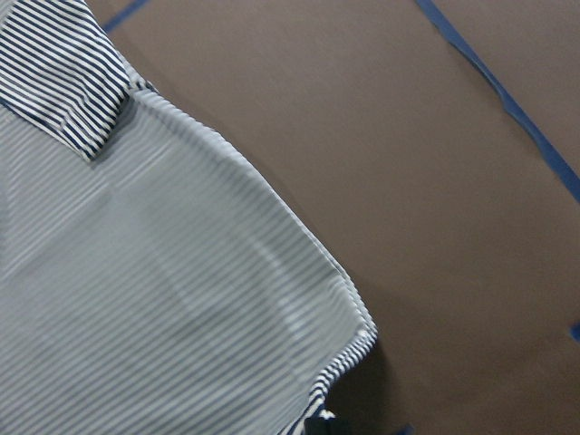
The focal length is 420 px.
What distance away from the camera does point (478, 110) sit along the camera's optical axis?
29.5 cm

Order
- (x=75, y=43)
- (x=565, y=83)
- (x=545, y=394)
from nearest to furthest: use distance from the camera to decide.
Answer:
(x=545, y=394), (x=565, y=83), (x=75, y=43)

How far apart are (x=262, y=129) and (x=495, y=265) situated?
194 millimetres

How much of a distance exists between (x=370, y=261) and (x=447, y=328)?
0.221 feet

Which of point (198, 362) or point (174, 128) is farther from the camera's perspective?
point (174, 128)

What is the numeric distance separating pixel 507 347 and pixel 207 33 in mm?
325

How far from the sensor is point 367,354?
29.0cm

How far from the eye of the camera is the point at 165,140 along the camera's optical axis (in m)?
0.326

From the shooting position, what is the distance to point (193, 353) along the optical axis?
0.305 metres

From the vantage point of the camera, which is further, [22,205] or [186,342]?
[22,205]

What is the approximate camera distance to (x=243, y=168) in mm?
310

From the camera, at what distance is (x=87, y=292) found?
32.6cm

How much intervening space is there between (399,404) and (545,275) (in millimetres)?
129

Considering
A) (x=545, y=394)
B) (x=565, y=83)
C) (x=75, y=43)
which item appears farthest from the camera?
(x=75, y=43)

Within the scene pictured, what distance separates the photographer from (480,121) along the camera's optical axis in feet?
0.965

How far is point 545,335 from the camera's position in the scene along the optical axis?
0.270 meters

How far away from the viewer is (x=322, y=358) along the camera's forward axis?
278 mm

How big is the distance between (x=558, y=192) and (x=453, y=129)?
0.080 m

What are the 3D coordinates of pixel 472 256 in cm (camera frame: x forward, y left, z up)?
(28.4, -12.3, -2.8)

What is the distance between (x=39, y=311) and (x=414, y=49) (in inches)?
13.93

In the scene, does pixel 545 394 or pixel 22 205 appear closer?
pixel 545 394

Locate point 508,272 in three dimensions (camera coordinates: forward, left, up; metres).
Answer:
(0.279, -0.145, -0.037)

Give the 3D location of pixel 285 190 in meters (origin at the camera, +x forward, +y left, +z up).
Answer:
(0.317, 0.004, 0.019)
